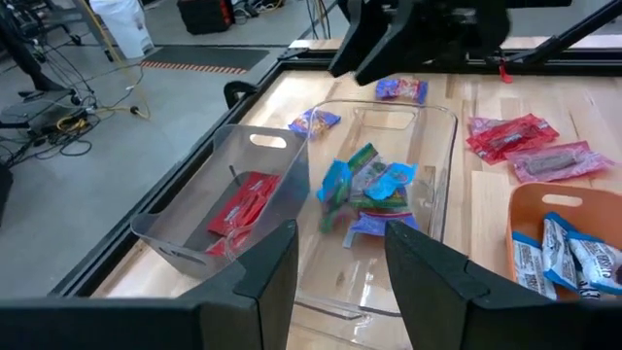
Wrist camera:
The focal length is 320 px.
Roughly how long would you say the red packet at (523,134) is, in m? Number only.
0.114
